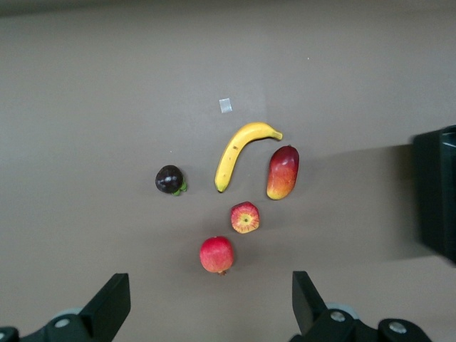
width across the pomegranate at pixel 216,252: 7 centimetres.
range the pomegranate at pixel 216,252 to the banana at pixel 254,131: 28 centimetres.
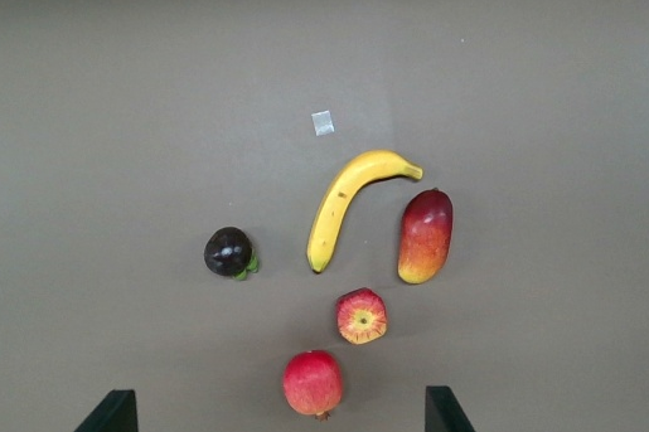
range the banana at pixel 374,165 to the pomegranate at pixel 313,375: 27 centimetres.
